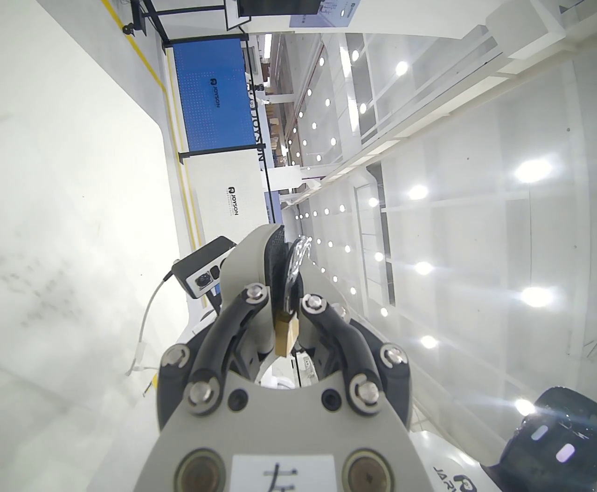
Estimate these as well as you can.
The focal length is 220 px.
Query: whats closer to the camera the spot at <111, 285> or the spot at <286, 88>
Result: spot at <111, 285>
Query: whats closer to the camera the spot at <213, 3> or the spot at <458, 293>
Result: spot at <213, 3>
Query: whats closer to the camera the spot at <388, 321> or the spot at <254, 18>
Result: spot at <254, 18>
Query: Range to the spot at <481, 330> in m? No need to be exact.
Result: 5.0
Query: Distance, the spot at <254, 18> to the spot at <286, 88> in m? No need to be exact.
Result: 6.6
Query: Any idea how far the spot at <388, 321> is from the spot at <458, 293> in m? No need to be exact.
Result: 2.6
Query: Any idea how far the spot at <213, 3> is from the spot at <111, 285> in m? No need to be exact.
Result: 3.1
